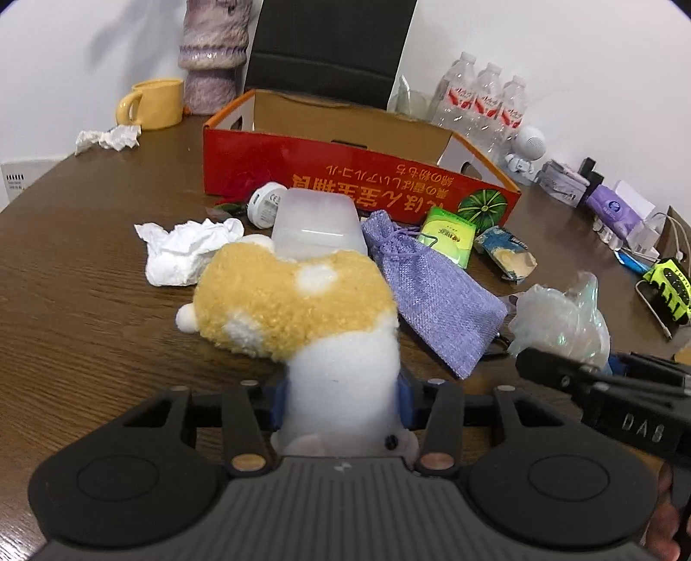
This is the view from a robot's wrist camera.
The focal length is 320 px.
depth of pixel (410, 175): 28.9 cm
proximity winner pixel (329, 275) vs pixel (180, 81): pixel (329, 275)
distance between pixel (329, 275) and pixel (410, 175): 19.2 cm
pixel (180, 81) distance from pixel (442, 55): 51.0 cm
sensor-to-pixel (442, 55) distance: 51.3 cm
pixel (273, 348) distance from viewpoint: 13.2 cm
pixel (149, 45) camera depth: 46.2 cm
